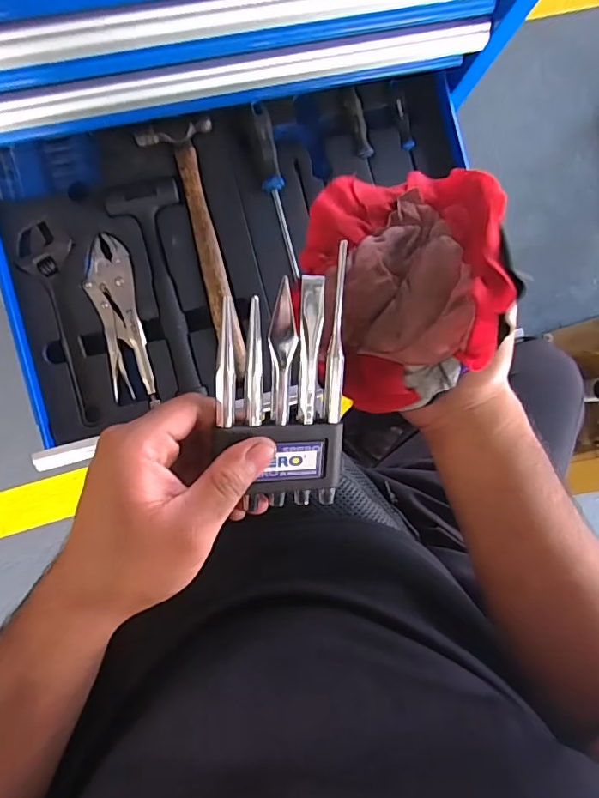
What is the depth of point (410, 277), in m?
0.262
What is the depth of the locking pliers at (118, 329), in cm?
61.1
